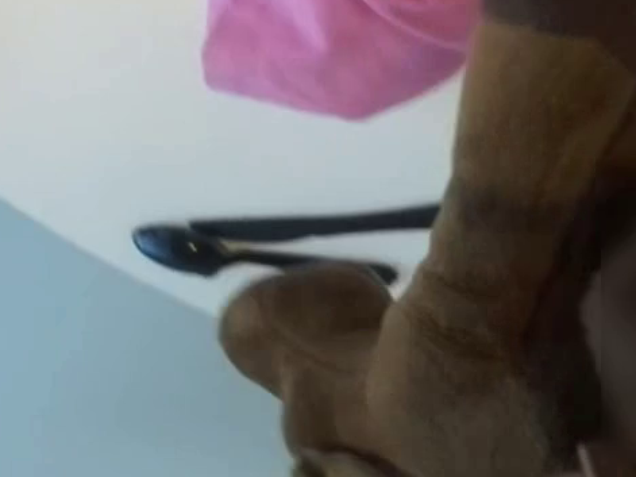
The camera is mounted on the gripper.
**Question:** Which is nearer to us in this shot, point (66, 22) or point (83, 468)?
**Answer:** point (66, 22)

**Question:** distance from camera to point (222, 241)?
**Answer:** 597 mm

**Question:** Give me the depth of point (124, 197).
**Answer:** 594 mm

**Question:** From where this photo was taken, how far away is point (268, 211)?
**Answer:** 573 mm

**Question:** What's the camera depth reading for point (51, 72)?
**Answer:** 538 mm

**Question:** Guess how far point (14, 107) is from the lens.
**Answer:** 563 mm

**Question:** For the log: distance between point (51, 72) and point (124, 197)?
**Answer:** 86 mm

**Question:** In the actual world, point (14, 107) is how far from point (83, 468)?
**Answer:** 596 mm

